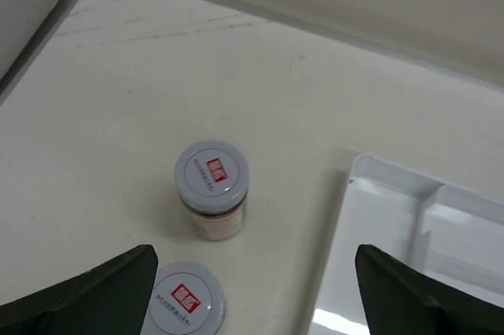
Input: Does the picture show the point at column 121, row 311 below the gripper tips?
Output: Yes.
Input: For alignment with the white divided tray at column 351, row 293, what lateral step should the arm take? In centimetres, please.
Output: Around 9.0 cm to the right.
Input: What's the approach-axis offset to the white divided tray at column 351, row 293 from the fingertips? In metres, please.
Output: The white divided tray at column 351, row 293 is 0.092 m ahead.
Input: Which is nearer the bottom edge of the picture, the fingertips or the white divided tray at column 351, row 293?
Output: The white divided tray at column 351, row 293 is nearer the bottom of the picture than the fingertips.
